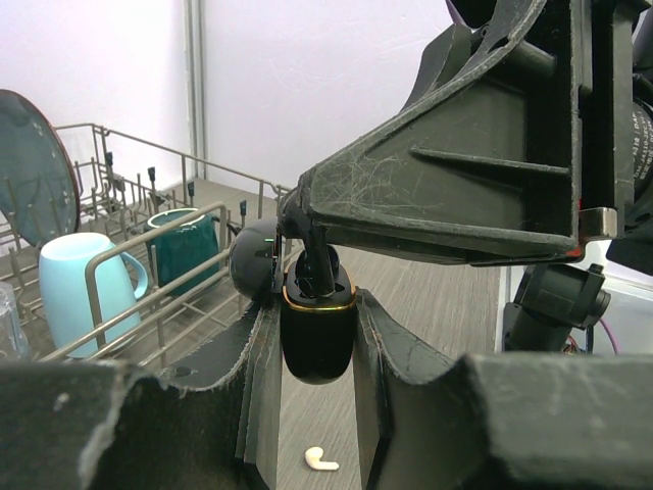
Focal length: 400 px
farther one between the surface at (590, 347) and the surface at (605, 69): the surface at (590, 347)
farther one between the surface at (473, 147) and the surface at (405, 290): the surface at (405, 290)
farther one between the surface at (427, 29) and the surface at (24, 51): the surface at (427, 29)
